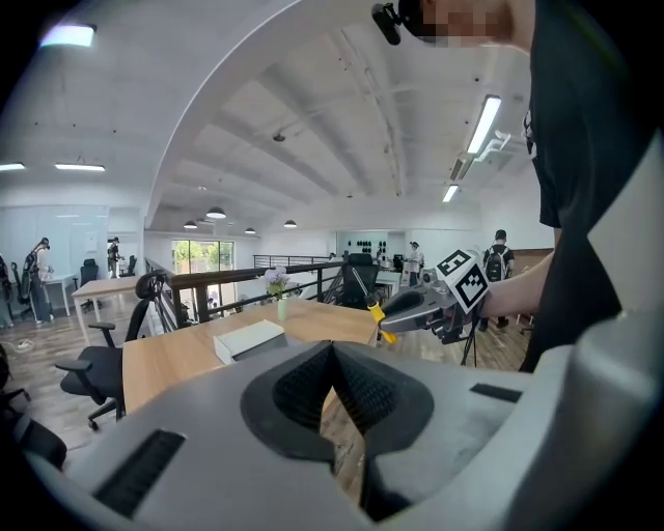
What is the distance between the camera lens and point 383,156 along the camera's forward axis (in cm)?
331.8

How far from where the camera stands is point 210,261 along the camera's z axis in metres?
5.420

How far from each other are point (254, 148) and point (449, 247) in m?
6.331

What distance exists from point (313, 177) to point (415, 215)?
365.9 centimetres

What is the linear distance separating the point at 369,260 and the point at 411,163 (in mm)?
3175

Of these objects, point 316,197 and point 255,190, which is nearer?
point 255,190

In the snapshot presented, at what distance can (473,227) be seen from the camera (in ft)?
13.381

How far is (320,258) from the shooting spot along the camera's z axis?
615.7 cm

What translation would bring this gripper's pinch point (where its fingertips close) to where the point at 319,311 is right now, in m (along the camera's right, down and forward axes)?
(-0.095, 0.259, 0.943)

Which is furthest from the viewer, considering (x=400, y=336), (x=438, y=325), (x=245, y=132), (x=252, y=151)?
(x=252, y=151)

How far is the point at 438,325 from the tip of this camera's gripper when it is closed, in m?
0.230

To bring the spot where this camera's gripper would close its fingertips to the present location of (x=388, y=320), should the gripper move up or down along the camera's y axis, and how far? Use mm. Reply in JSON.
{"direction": "down", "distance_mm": 40}

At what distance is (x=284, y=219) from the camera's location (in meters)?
6.557

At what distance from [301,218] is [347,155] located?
3432 mm

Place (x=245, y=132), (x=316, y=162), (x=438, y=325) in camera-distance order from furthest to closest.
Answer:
(x=316, y=162) → (x=245, y=132) → (x=438, y=325)

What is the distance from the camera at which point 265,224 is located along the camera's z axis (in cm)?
673.0

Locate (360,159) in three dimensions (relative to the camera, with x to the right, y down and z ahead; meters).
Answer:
(0.757, -2.822, 3.615)

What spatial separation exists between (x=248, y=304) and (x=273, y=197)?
5.804 meters

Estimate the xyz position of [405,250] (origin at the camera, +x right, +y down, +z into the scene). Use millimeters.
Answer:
(2639, -576, 5319)

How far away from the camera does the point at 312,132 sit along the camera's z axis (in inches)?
97.89

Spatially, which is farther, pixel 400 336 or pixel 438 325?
pixel 400 336

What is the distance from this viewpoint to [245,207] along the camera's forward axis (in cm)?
620.6

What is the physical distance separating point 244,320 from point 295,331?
0.327m

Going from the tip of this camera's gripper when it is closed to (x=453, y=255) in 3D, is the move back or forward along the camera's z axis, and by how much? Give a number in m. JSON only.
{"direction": "forward", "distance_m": 0.129}

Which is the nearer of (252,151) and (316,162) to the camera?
(252,151)

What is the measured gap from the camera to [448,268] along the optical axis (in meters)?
0.229

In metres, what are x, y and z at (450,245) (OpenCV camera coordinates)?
(3.931, -0.701, 4.435)
